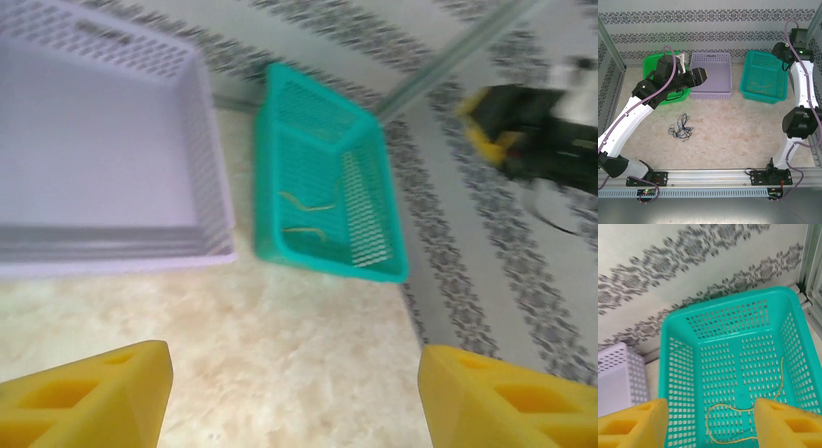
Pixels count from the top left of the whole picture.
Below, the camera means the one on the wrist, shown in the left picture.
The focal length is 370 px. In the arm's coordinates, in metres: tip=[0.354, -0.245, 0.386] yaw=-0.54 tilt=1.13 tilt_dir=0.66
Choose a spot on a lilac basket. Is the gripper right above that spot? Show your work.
Lilac basket: pixel (210, 168)
Spot straight below the gripper: (55, 422)
Offset right in the image ~ 0.081 m
Offset up in the image ~ 0.304 m
Image right, in the arm's axes = (cos(yaw), sin(yaw)) = (cos(-0.54), sin(-0.54)) = (0.858, -0.514)
Image up, in the arm's axes = (-sin(yaw), cos(yaw)) = (0.514, 0.858)
Move = offset right * image right + offset up * image up = 0.081 * (0.858, -0.514) + 0.304 * (0.514, 0.858) = (0.226, 0.219) m
Goal = tip + move = (0.354, -0.245) + (0.226, 0.219) = (0.580, -0.026) m
Length of the move = sqrt(0.226**2 + 0.219**2) = 0.315 m
Lined up (within 0.02 m)? 0.315 >= 0.02, so no
